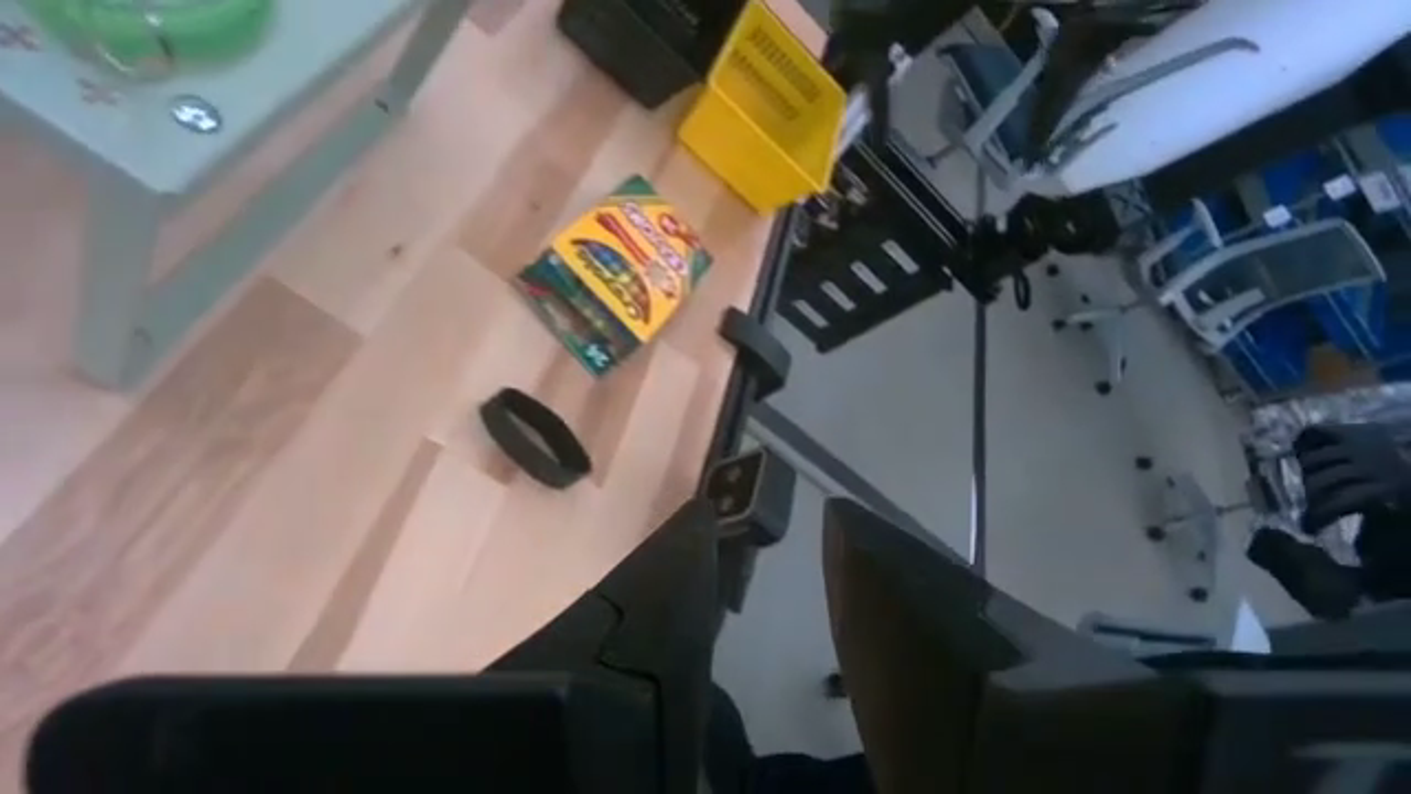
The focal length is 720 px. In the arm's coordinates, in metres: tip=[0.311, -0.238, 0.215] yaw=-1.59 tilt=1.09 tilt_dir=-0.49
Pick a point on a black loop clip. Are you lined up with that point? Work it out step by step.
Black loop clip: at (552, 455)
Going straight down, the gripper lands at: (332, 711)
Offset right in the picture ≈ 0.063 m
Offset up in the picture ≈ 0.117 m
Picture right, in the arm's axes = (cos(yaw), sin(yaw)) = (cos(-1.59), sin(-1.59)) = (-0.019, -1.000)
Picture up, in the arm's axes = (-sin(yaw), cos(yaw)) = (1.000, -0.019)
Move = offset right * picture right + offset up * picture up = 0.063 * (-0.019, -1.000) + 0.117 * (1.000, -0.019) = (0.116, -0.065) m
Target = tip + move = (0.311, -0.238) + (0.116, -0.065) = (0.427, -0.303) m
Length of the move = sqrt(0.116^2 + (-0.065)^2) = 0.133 m
Lined up (within 0.02 m)? 0.133 >= 0.02, so no
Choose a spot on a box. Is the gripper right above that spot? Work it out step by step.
Box: at (605, 285)
Going straight down, the gripper lands at: (332, 711)
Offset right in the picture ≈ 0.071 m
Offset up in the picture ≈ 0.214 m
Picture right, in the arm's axes = (cos(yaw), sin(yaw)) = (cos(-1.59), sin(-1.59)) = (-0.019, -1.000)
Picture up, in the arm's axes = (-sin(yaw), cos(yaw)) = (1.000, -0.019)
Move = offset right * picture right + offset up * picture up = 0.071 * (-0.019, -1.000) + 0.214 * (1.000, -0.019) = (0.213, -0.075) m
Target = tip + move = (0.311, -0.238) + (0.213, -0.075) = (0.524, -0.313) m
Length of the move = sqrt(0.213^2 + (-0.075)^2) = 0.226 m
Lined up (within 0.02 m)? 0.226 >= 0.02, so no
